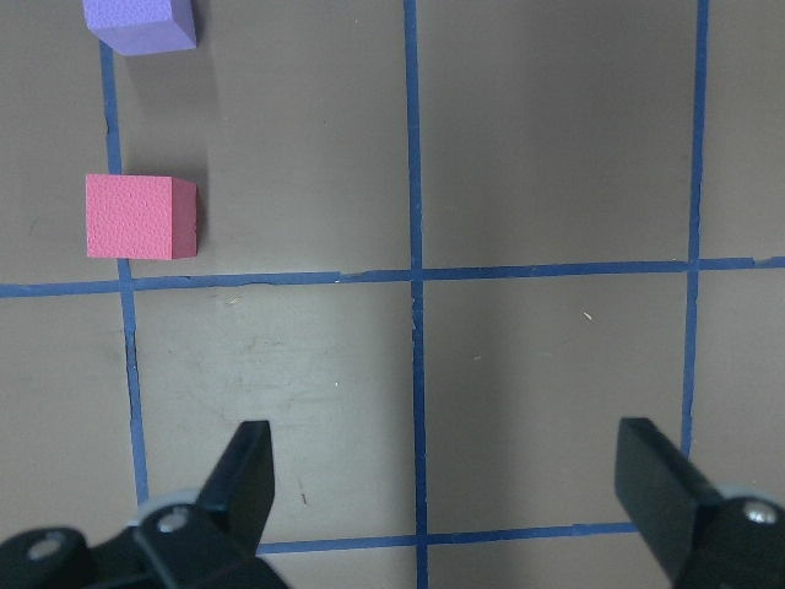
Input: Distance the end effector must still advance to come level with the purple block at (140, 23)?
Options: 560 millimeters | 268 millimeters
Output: 268 millimeters
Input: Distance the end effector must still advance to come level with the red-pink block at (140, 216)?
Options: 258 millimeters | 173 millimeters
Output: 258 millimeters
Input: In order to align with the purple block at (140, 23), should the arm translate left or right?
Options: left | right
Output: left
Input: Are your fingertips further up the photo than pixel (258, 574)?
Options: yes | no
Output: yes
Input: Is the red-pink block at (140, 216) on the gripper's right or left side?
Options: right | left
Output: left
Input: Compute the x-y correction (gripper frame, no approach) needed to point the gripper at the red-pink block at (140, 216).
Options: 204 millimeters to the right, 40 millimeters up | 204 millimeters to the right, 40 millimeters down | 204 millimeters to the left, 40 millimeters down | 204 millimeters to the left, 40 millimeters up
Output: 204 millimeters to the left, 40 millimeters up
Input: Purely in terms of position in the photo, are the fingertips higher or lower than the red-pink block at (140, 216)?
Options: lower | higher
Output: lower
